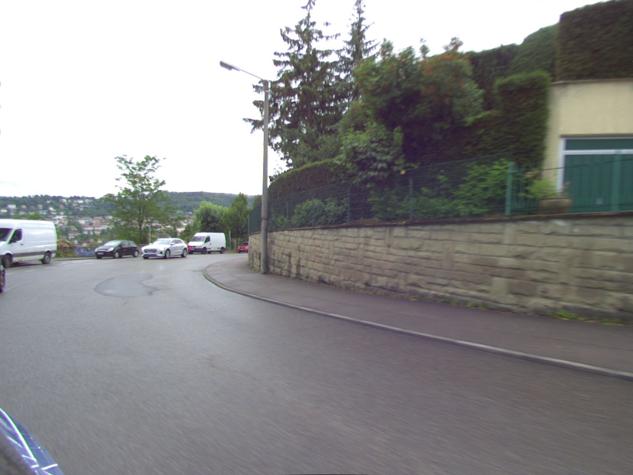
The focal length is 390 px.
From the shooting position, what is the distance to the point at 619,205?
6406 mm

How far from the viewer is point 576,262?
22.3ft

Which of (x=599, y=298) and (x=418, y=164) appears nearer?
(x=599, y=298)

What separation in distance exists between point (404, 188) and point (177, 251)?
26638mm

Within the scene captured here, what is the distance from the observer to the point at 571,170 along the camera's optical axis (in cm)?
791

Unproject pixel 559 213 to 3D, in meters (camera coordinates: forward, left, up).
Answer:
(6.98, -4.39, 0.42)

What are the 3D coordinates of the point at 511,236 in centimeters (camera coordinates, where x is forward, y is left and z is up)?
(760, -382, 2)

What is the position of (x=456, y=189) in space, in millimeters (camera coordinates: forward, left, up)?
(9531, -3426, 1150)

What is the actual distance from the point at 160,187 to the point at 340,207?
121 ft

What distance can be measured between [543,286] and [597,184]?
2539mm

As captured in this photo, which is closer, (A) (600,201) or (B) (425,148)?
(A) (600,201)

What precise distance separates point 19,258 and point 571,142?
26.3m

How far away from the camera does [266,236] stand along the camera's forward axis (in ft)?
55.7

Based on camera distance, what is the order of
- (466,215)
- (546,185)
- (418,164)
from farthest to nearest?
(418,164) > (466,215) > (546,185)

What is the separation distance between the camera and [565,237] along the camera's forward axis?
22.6ft

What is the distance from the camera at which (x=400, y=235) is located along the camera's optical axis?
9.78 m

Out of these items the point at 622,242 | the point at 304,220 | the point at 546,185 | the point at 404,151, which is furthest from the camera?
the point at 304,220

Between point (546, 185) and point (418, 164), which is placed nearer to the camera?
point (546, 185)

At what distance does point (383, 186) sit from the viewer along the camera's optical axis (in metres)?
10.5

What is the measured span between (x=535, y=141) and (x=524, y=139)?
0.24 meters

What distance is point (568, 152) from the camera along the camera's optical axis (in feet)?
26.3

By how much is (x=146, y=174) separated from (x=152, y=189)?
2579mm

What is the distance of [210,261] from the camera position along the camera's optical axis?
25.4 m
